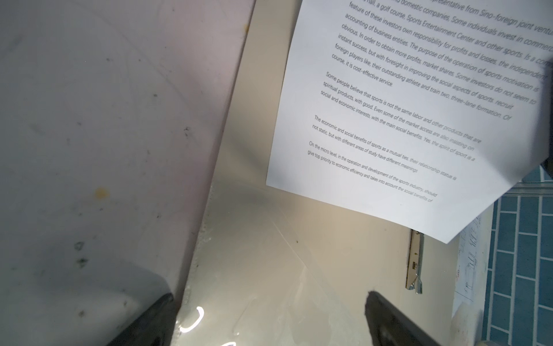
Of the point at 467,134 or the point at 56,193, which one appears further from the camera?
the point at 467,134

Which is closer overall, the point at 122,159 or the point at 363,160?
the point at 122,159

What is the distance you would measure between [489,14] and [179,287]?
26.8 cm

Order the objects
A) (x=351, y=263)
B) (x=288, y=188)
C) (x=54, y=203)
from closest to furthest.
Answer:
(x=54, y=203) → (x=288, y=188) → (x=351, y=263)

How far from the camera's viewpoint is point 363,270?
0.648ft

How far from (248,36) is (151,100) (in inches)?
2.81

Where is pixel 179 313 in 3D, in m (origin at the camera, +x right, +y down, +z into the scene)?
(-0.047, 0.061, 0.100)

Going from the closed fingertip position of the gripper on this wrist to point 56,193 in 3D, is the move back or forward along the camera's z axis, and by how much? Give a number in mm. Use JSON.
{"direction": "back", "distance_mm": 19}

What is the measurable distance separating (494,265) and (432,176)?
0.795m

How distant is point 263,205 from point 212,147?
4.7cm

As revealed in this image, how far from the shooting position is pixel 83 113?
79 mm

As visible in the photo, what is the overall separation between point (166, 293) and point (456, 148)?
23.5 cm

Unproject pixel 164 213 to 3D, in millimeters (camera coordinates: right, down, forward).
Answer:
(-52, 12, 96)

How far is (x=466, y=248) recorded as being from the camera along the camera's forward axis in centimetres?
46.0

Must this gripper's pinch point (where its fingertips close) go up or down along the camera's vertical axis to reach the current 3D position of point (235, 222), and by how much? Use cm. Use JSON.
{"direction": "up", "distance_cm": 3.1}

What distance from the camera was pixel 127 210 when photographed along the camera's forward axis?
0.088 meters

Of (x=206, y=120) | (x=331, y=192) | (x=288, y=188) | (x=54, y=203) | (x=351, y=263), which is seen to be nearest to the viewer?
(x=54, y=203)

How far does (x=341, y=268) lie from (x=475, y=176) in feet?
0.459

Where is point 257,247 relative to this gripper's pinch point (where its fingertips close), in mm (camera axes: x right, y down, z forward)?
(-7, -14, 33)

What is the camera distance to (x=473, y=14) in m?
0.142

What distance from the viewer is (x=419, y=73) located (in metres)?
0.152

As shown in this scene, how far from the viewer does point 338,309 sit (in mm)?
176

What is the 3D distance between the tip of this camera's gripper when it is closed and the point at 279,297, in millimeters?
51

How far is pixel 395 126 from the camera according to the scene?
16.0 cm

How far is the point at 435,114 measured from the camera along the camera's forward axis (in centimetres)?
15.8

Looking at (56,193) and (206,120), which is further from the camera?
(206,120)

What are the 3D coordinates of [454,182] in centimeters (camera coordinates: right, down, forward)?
(16.6, -0.4, 17.3)
